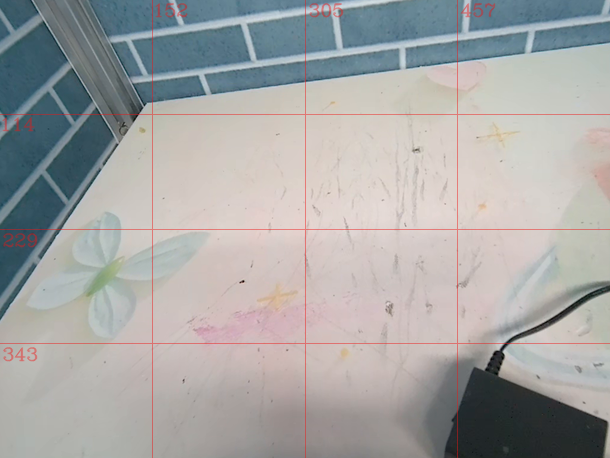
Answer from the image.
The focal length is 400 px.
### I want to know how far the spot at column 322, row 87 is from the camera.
about 15.6 in

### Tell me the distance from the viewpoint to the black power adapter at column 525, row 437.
about 5.2 in

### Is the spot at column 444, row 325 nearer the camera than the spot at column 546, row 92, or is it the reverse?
the spot at column 444, row 325

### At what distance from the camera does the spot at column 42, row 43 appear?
about 16.3 in

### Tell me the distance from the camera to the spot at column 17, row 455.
about 8.2 in

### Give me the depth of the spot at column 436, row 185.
about 10.6 in

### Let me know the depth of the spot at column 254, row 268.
about 10.1 in

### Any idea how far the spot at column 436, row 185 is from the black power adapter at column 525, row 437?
about 6.6 in

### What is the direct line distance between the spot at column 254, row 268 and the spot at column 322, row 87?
about 8.3 in

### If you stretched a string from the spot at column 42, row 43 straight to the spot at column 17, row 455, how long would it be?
about 13.8 in

